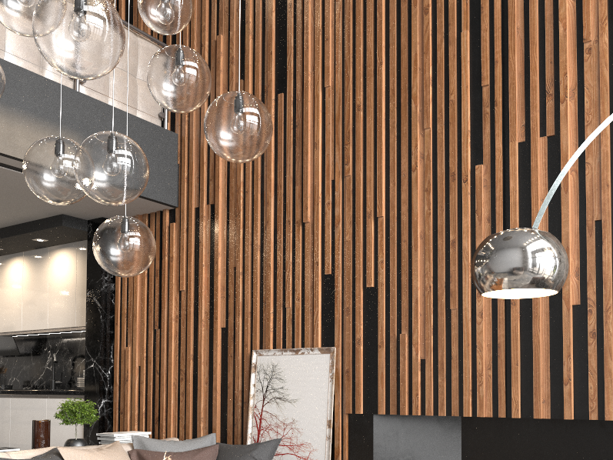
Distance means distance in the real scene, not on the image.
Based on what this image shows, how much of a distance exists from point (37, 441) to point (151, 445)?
0.71m

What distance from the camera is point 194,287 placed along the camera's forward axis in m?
5.41

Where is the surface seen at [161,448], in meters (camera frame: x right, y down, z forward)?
(-0.97, 1.42, 4.31)

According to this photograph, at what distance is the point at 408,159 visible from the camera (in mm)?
4489

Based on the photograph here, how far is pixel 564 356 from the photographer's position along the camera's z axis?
360cm

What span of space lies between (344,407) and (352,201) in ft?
4.57

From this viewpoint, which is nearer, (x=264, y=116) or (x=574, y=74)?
(x=264, y=116)

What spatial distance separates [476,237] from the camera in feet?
13.4

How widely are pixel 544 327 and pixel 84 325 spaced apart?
423 centimetres

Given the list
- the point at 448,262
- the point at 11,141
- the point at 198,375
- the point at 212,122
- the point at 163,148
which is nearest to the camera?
the point at 212,122

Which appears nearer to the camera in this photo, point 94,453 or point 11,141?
point 94,453

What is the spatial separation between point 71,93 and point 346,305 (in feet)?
7.91

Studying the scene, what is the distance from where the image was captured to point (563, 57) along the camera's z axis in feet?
13.1

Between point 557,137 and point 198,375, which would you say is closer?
point 557,137

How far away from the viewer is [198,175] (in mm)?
5602

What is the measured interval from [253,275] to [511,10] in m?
2.41

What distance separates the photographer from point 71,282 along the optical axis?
254 inches

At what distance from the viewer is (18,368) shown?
7461 mm

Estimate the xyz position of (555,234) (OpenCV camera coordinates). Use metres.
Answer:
(1.41, 0.02, 3.82)

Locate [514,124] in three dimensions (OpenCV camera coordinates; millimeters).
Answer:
(1221, -608, 4079)

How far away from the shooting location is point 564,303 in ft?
12.0

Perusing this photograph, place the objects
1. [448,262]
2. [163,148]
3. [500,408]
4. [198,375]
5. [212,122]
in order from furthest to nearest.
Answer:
1. [163,148]
2. [198,375]
3. [448,262]
4. [500,408]
5. [212,122]

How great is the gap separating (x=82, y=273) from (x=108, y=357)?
3.16 feet
